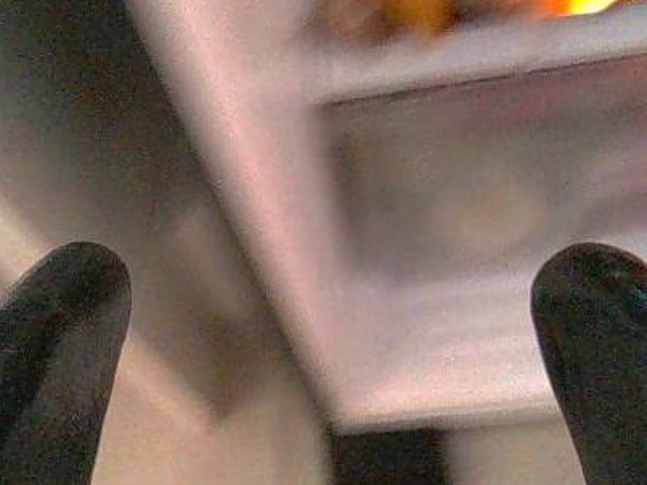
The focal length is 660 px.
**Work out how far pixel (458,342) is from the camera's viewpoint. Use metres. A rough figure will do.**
0.60

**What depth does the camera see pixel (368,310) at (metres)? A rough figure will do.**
0.56

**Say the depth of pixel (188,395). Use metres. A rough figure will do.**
0.64

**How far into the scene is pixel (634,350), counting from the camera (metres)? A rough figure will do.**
0.08

